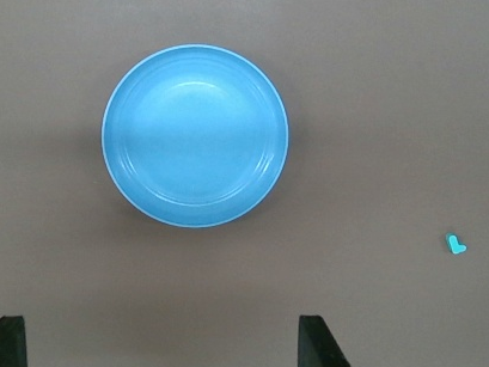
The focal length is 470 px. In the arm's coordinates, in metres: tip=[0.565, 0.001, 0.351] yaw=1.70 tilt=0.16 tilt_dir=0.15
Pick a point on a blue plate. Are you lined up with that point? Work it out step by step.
Blue plate: at (195, 124)
Going straight down, the gripper lands at: (181, 128)
Gap right in the image ~ 0.016 m
Gap up in the image ~ 0.003 m
Image right, in the arm's axes = (cos(yaw), sin(yaw)) = (cos(1.70), sin(1.70)) = (-0.129, 0.992)
Image up, in the arm's axes = (-sin(yaw), cos(yaw)) = (-0.992, -0.129)
Move = gap right * image right + gap up * image up = 0.016 * (-0.129, 0.992) + 0.003 * (-0.992, -0.129) = (-0.005, 0.015) m
New position = tip + move = (0.565, 0.001) + (-0.005, 0.015) = (0.560, 0.016) m
Length of the move = sqrt((-0.005)**2 + 0.015**2) = 0.016 m
Lined up (within 0.02 m)? 0.016 < 0.02, so yes
